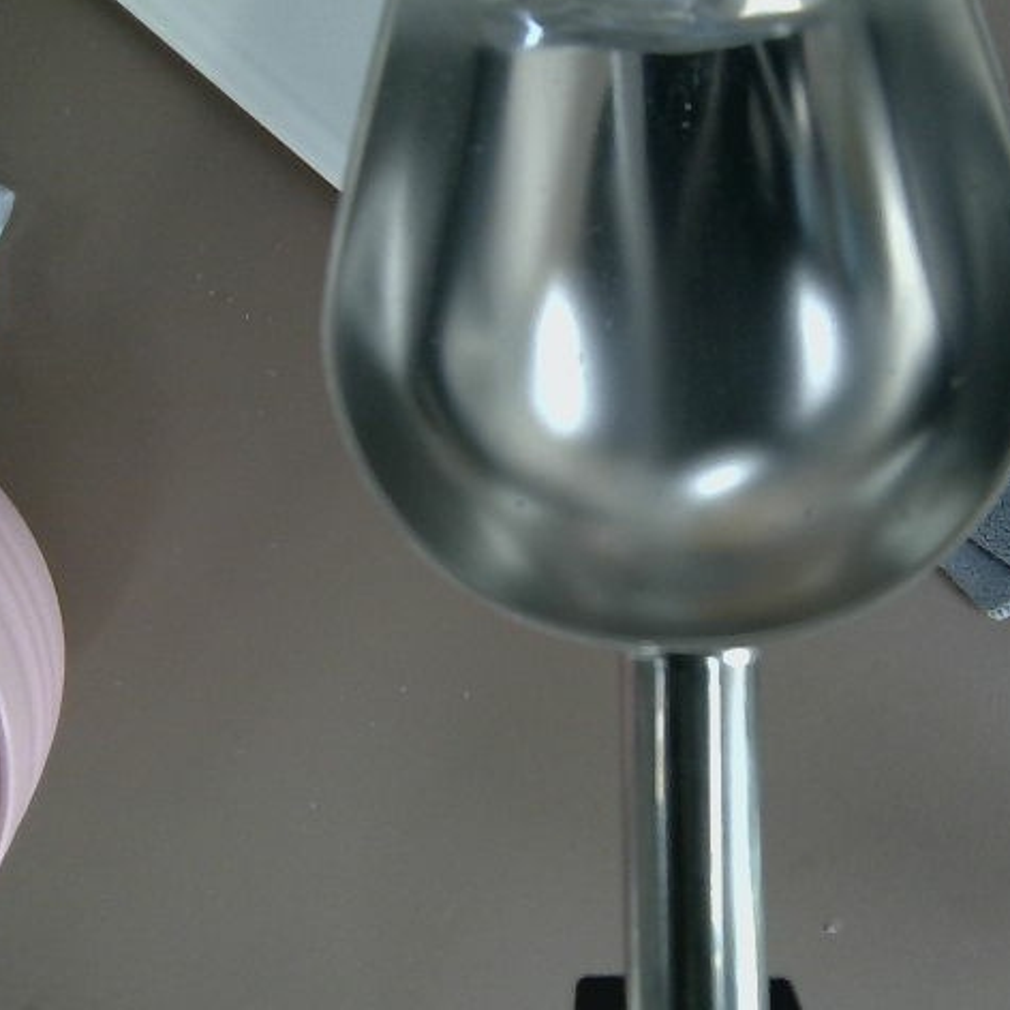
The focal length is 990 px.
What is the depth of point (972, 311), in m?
0.177
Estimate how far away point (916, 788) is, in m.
0.378
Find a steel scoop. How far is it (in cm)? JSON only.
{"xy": [685, 309], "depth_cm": 14.4}
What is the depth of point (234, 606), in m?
0.355
